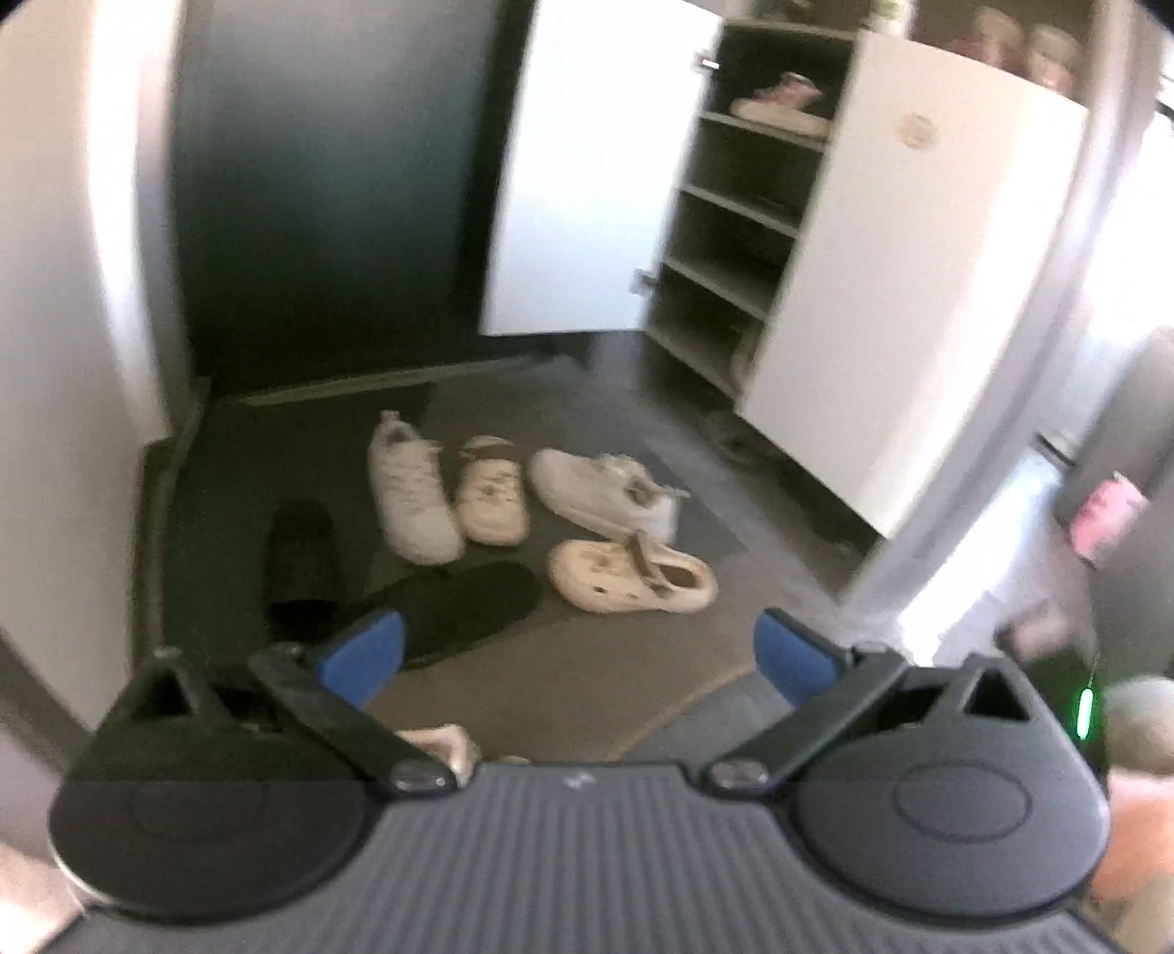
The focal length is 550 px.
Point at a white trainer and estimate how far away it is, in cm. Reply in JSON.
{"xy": [609, 494], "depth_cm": 88.6}
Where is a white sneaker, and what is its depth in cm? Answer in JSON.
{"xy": [417, 518], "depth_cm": 78.8}
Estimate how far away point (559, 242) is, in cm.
100.6
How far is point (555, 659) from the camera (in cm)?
72.4
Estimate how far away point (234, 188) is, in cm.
76.0
